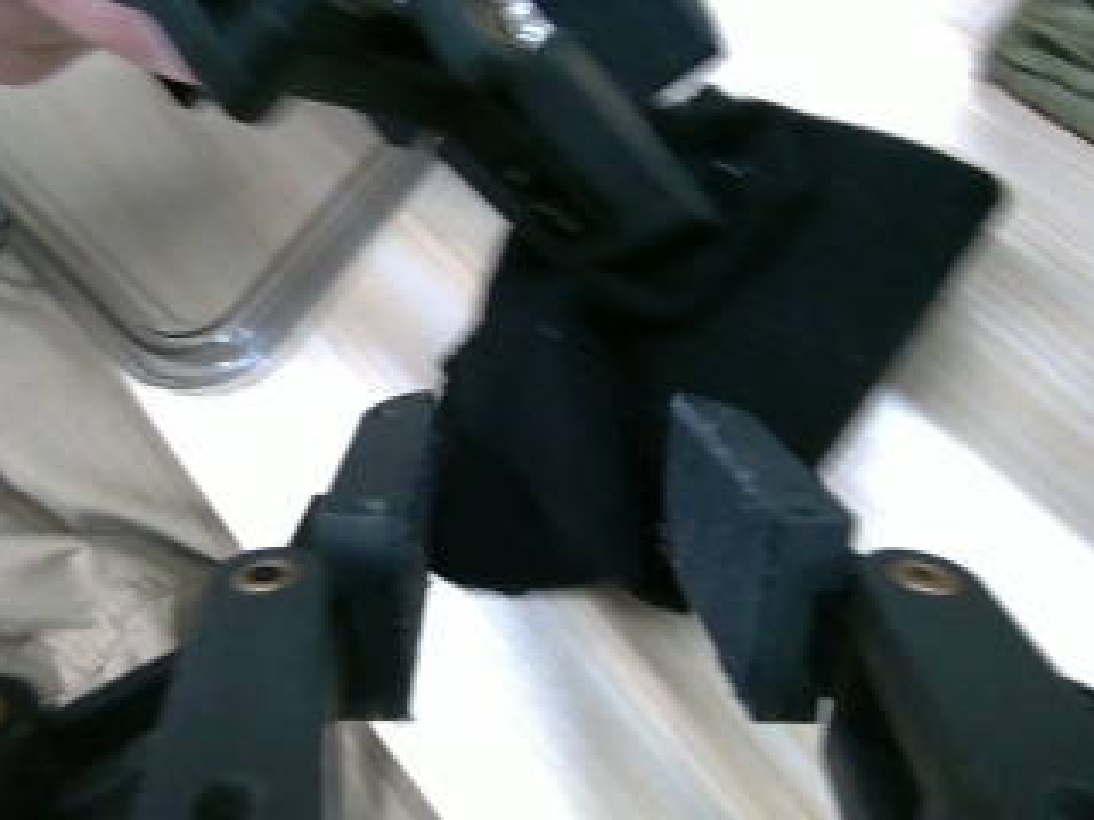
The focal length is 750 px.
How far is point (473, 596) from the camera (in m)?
0.147
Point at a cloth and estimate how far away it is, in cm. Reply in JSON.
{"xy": [757, 316], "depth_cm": 12.8}
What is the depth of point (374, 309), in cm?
16.8
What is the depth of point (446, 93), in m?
0.092
